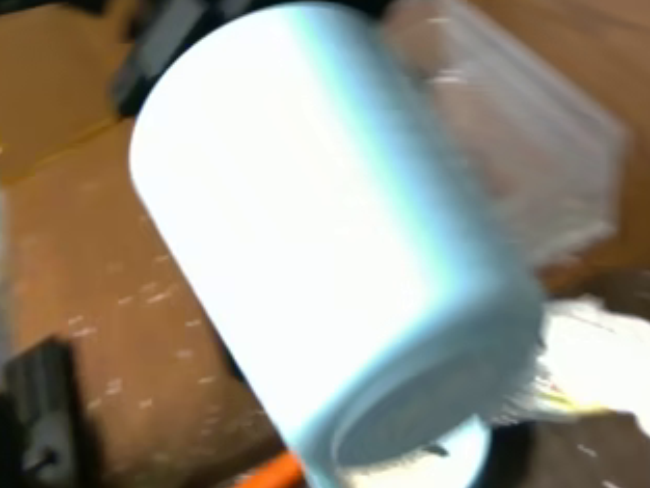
In the depth comparison of pixel column 254, row 127 and pixel column 592, row 399, the closer one is pixel column 254, row 127.
From the camera's viewpoint, the closer of pixel column 547, row 430 and pixel column 138, row 293 is pixel column 547, row 430.
From where the picture was taken, pixel column 538, row 235 is about 20 inches away.
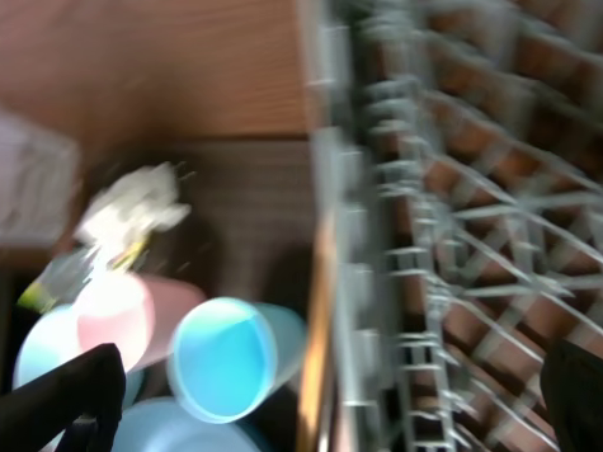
In the depth comparison of pixel column 311, row 179 and pixel column 59, row 192, the closer one is pixel column 311, row 179.
From the camera's viewpoint, the closer of pixel column 184, row 75 and pixel column 579, row 381 is pixel column 579, row 381.
From where the picture was taken, pixel column 569, row 288 is about 10 inches away.
